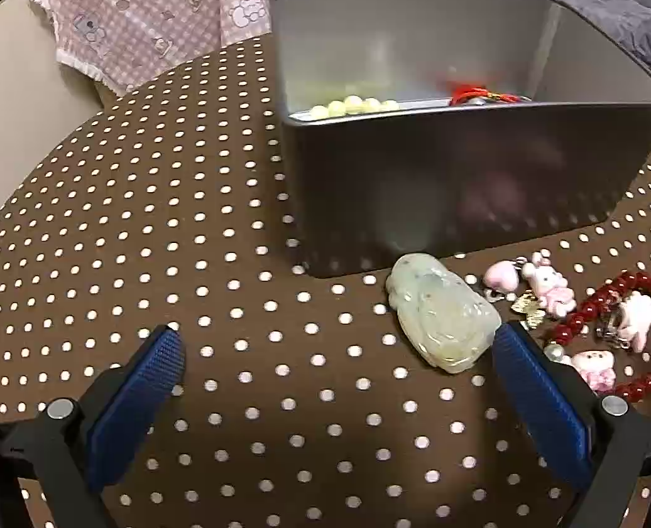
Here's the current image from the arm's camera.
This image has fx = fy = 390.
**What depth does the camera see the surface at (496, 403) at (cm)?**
I'd say 11.0 centimeters.

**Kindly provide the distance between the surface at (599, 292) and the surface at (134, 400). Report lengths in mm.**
They're about 158 millimeters apart.

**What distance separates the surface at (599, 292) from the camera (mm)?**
122 millimeters or so.

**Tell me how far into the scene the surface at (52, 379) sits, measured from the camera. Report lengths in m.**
Its depth is about 0.116 meters.

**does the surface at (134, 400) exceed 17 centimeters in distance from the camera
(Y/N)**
N.

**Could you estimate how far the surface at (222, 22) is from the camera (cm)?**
Maybe 65.1 centimeters.

